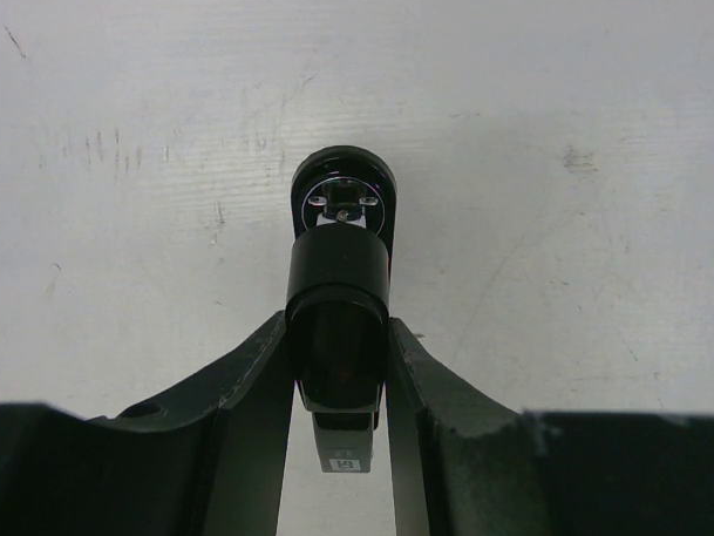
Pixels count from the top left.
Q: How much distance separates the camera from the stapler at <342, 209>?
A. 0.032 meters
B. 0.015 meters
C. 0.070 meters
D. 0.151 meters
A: D.
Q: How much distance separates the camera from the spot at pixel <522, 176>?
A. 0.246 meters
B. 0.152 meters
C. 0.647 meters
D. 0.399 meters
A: A.
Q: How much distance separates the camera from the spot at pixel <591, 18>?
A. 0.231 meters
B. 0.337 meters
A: A.
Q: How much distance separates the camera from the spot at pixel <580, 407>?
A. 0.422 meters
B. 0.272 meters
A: B.
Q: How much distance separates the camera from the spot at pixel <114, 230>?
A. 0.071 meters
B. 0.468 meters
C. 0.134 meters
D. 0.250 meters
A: D.
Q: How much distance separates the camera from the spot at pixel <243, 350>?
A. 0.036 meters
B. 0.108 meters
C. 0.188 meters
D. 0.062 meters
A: B.
